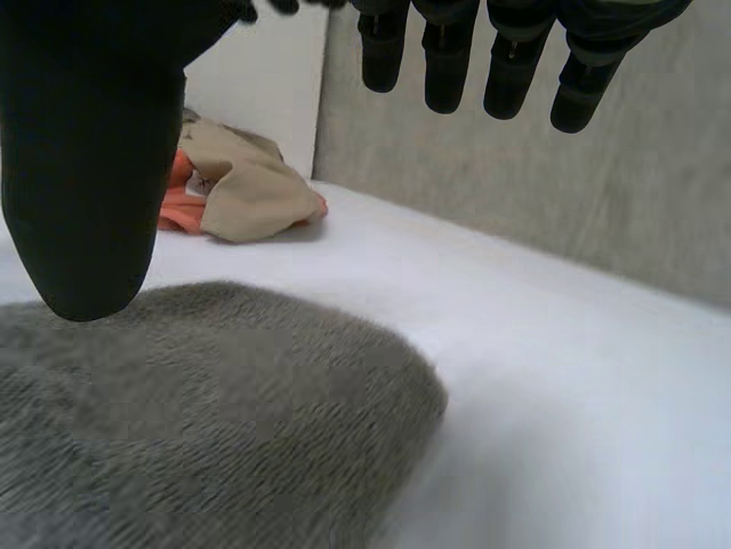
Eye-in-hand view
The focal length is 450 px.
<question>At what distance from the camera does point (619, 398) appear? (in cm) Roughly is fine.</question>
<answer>32</answer>
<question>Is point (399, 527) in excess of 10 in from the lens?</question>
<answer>No</answer>
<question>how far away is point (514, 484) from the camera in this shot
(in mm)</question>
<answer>233</answer>
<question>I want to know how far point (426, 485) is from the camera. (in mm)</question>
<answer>225</answer>
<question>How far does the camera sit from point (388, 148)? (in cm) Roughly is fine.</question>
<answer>85</answer>
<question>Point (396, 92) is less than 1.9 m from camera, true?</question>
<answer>Yes</answer>
